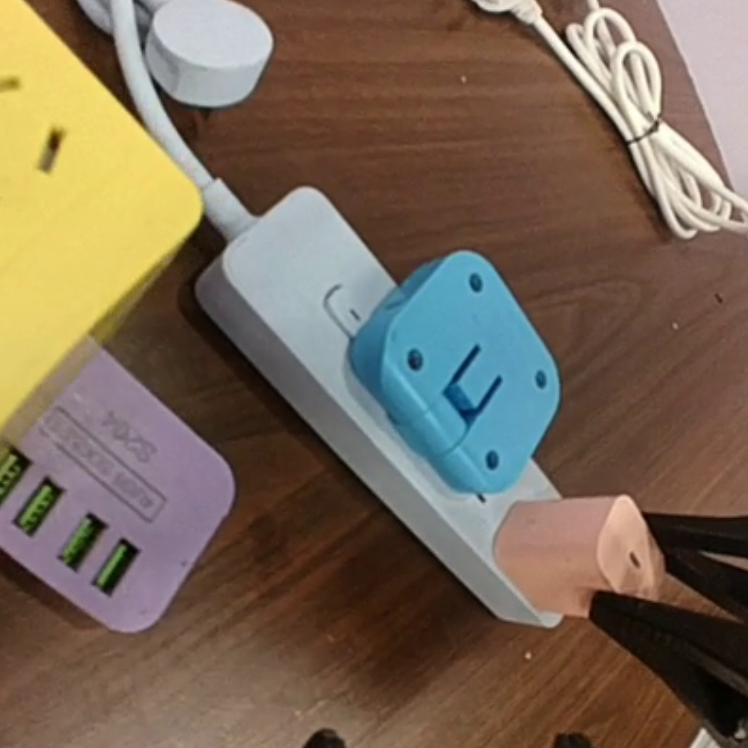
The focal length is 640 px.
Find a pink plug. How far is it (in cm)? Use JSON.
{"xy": [563, 550], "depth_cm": 18.8}
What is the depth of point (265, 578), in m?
0.182
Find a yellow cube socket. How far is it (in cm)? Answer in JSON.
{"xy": [4, 206], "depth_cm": 6.4}
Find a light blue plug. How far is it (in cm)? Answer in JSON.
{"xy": [450, 356], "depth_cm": 18.0}
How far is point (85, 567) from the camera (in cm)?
12.0
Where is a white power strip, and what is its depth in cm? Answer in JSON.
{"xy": [295, 286], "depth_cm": 16.8}
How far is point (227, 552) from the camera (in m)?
0.174
